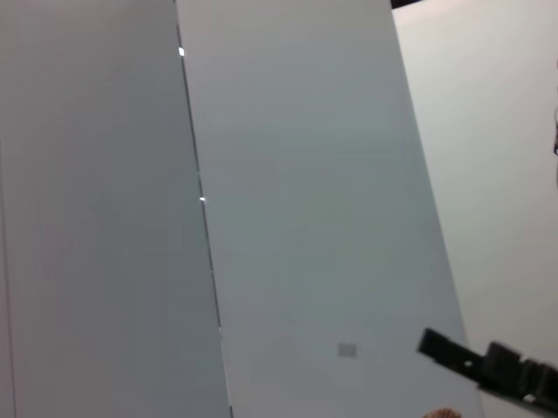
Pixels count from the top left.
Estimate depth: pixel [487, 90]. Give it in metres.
approximately 2.74 m
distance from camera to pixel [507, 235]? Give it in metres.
approximately 2.53 m
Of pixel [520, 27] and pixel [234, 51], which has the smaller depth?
pixel [234, 51]
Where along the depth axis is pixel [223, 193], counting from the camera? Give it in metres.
approximately 0.91 m
